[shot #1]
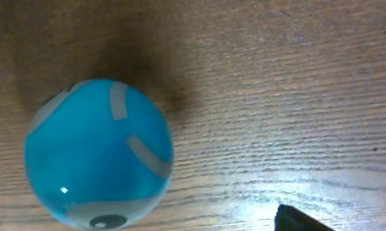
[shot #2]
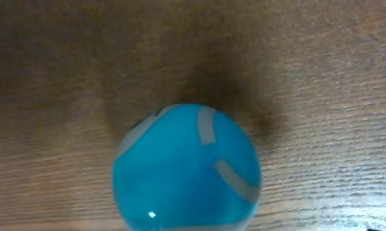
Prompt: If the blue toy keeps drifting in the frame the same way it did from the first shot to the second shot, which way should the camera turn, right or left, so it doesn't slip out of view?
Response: Right.

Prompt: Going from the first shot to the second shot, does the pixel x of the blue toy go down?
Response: No.

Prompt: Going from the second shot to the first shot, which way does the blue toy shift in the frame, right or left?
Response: Left.

